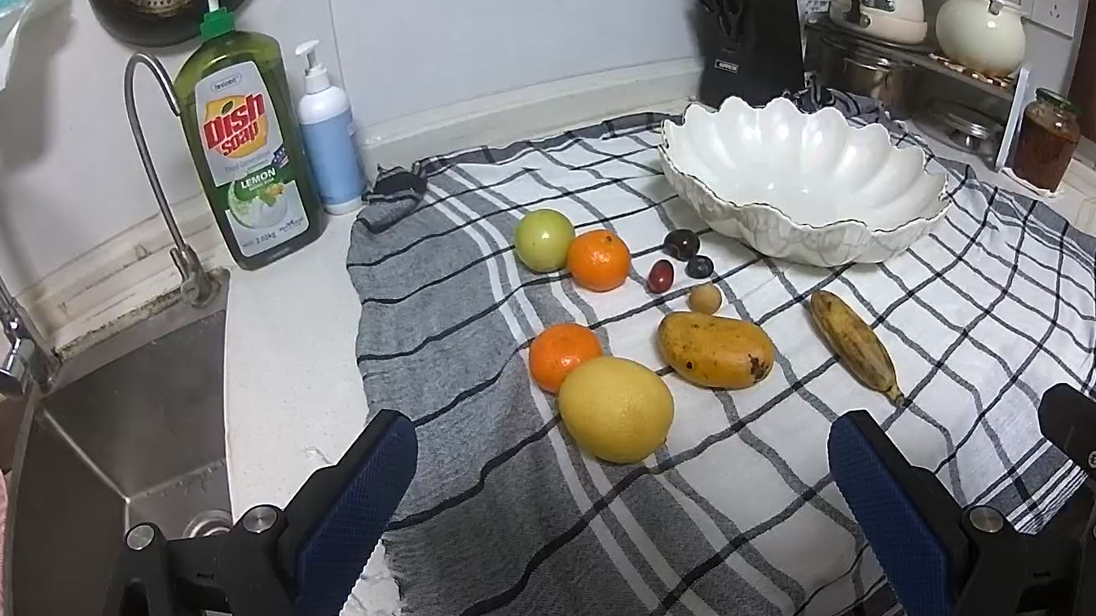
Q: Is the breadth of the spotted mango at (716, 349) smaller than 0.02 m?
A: no
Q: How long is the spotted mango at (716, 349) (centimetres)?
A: approx. 7.5 cm
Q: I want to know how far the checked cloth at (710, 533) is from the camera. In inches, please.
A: approx. 9.0 in
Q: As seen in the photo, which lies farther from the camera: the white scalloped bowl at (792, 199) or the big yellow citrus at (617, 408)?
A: the white scalloped bowl
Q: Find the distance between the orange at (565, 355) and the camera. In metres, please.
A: approx. 0.287 m
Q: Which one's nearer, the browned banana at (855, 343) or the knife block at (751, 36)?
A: the browned banana
